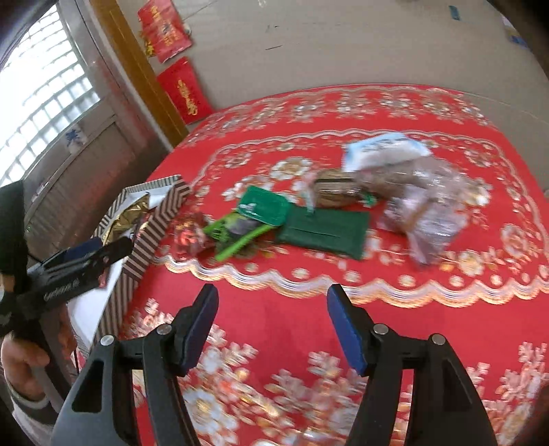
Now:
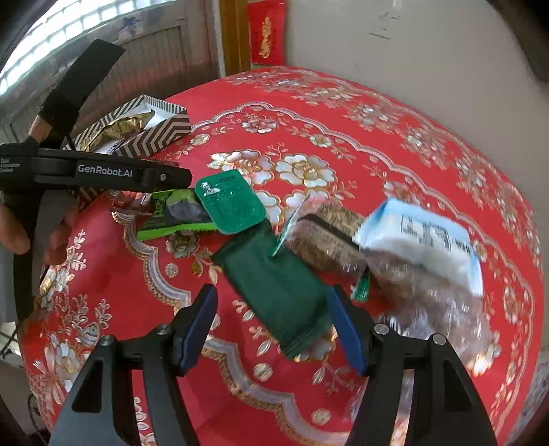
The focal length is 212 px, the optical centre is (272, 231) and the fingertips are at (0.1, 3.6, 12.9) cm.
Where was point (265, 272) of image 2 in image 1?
[312, 225]
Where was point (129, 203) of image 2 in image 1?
[189, 249]
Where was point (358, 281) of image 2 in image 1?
[363, 196]
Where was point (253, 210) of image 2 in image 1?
[281, 202]
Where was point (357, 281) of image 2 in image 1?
[363, 196]
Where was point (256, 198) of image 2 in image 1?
[277, 195]
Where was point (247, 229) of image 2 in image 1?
[286, 213]
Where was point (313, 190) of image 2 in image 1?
[304, 175]
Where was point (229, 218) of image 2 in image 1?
[272, 215]
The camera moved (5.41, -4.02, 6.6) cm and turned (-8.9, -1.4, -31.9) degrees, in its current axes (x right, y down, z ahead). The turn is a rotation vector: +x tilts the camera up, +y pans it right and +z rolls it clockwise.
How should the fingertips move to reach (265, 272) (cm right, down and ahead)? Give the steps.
Same point in image 1: (312, 225)
Lens distortion: small
Corrected for the turn = (312, 225) rotated by (8.9, 1.4, 31.9) degrees = (324, 217)
Disparity in x = 324 - 265 = 59 px
Pixels from centre = 324 - 272 = 52 px
Depth = (focal length · move right - pixels from centre · move ahead) / disparity = (212 · 5.41 - 52 · 6.6) / 59 = (1146.92 - 343.2) / 59 = 803.72 / 59 = 13.6 cm
Right of the camera = (x - centre x) · depth / focal length = (265 - 272) · 13.6 / 212 = -0.4 cm
Down from the camera = (y - centre y) · depth / focal length = (272 - 231) · 13.6 / 212 = 2.6 cm
From the fingertips = (right, down, depth) - fingertips = (-0.4, 2.6, 13.6) - (0.1, 3.6, 12.9) = (-0.5, -1.0, 0.7) cm
Is that point where the fingertips would close? maybe
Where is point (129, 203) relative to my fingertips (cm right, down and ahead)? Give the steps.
Same point in image 1: (189, 249)
Lens distortion: too large to triangulate
Estimated depth ≈ 16.0 cm
Right of the camera ≈ -13.0 cm
Down from the camera ≈ -2.6 cm
From the fingertips = (right, down, depth) - fingertips = (-13.0, -2.6, 16.0) - (0.1, 3.6, 12.9) = (-13.1, -6.2, 3.1) cm
Is that point where the fingertips would close? no
